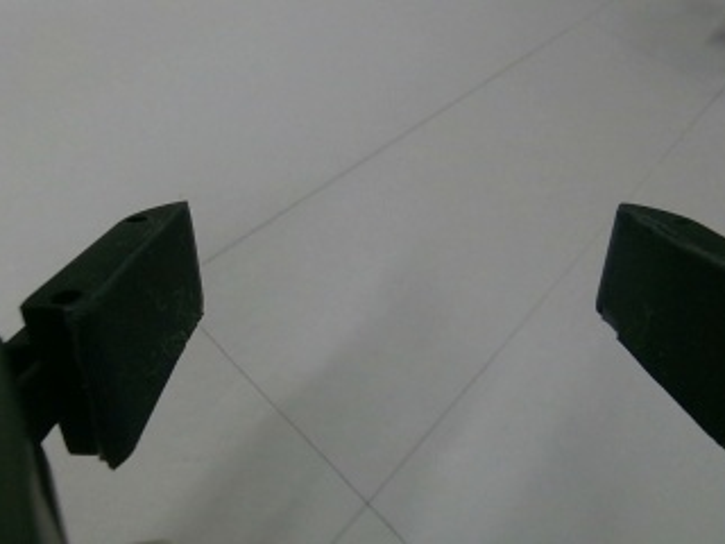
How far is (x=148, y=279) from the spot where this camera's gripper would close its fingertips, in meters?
0.050

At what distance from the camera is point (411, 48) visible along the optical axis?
10.43 inches

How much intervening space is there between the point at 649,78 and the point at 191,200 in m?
0.264

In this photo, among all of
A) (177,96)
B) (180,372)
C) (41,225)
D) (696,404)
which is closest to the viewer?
(696,404)

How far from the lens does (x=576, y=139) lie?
23.8 cm

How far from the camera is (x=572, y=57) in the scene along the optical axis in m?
0.282

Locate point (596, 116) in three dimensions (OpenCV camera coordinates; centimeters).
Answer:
(12.1, -8.0, 25.1)

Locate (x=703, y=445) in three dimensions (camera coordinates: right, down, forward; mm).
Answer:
(110, 56, 155)

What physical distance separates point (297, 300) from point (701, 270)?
11.8cm

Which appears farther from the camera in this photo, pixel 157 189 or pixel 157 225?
pixel 157 189

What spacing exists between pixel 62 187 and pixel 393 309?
13.0 cm

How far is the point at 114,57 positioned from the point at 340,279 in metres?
0.159

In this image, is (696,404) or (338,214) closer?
(696,404)

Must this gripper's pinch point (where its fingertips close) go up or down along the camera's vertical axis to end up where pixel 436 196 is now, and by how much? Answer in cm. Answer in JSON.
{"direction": "up", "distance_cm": 2.7}

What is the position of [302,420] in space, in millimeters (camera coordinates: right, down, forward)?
(-17, 43, 143)

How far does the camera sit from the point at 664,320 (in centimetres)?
8.2

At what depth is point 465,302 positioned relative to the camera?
0.174 m

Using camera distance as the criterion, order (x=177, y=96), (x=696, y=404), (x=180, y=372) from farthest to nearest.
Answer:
(x=177, y=96) → (x=180, y=372) → (x=696, y=404)

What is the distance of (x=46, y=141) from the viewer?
19.4 centimetres

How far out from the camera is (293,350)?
0.156 metres

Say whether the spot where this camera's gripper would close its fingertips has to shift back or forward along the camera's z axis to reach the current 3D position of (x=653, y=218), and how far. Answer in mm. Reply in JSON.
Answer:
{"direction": "back", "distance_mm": 20}

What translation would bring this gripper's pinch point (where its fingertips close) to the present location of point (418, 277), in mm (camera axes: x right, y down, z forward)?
(14, 7, 70)

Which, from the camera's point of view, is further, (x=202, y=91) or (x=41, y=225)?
(x=202, y=91)

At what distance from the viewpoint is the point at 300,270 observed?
0.569 ft

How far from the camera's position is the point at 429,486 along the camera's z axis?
0.448ft

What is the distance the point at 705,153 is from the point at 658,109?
0.116 feet

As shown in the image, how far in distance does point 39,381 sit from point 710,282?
0.097 m
